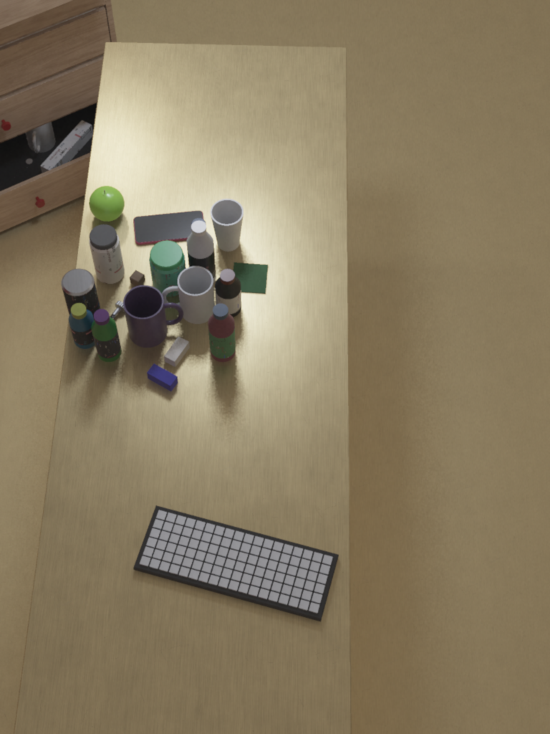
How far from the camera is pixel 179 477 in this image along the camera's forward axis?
2287mm

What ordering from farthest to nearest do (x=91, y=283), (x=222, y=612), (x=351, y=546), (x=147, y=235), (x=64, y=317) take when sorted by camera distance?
(x=64, y=317) > (x=351, y=546) > (x=147, y=235) > (x=91, y=283) > (x=222, y=612)

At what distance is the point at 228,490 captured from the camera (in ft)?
7.462

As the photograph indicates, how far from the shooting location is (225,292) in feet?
7.859

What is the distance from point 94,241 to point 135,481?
1.635 ft

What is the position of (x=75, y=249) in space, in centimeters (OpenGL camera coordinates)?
(-56.2, 33.2, -333.8)

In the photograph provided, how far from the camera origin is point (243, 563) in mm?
2186

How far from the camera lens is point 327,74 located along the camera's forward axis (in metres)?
2.816

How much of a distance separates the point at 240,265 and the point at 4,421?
0.894m

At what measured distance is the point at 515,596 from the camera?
2.837m

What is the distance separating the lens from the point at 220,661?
210.9 centimetres

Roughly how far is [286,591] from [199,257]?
70.4cm

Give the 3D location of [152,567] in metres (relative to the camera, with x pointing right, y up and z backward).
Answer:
(-0.226, -0.368, -2.179)

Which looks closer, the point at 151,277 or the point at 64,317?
the point at 151,277

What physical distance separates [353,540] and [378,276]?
2.592 ft

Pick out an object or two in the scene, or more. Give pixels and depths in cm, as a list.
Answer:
- bottle (81, 326): 236.1 cm
- cup (227, 223): 255.0 cm

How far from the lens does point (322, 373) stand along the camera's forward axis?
7.891 feet

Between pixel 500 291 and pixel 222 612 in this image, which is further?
pixel 500 291
